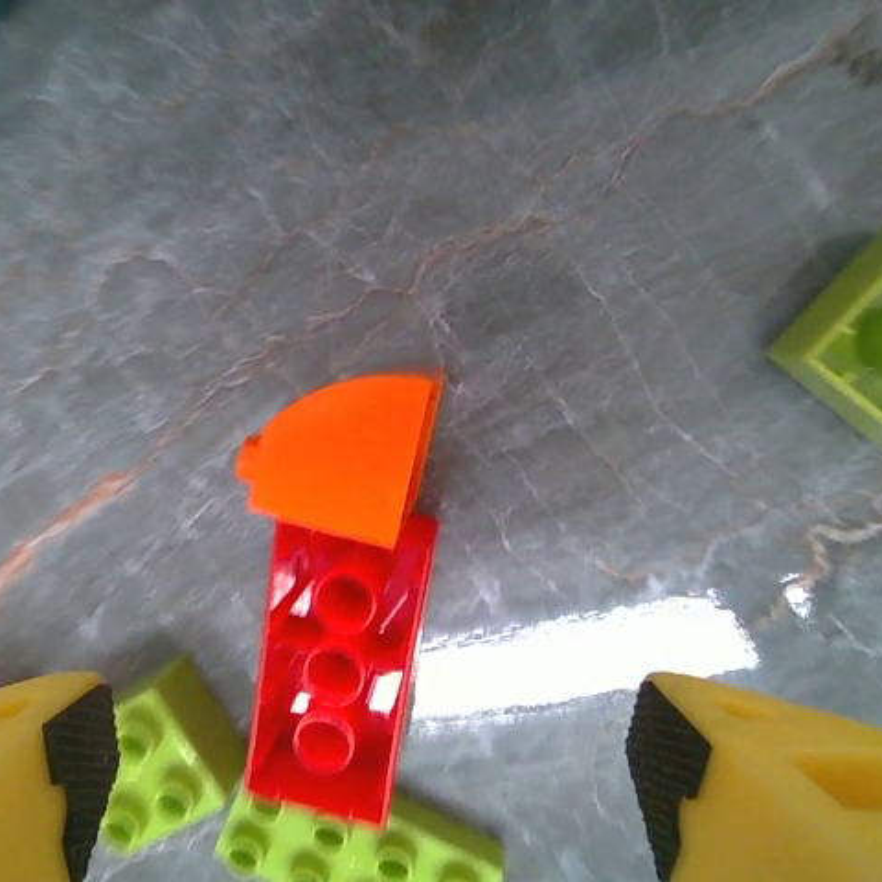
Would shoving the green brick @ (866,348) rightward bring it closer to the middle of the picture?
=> no
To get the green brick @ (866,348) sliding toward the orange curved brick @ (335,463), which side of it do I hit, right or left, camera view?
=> right
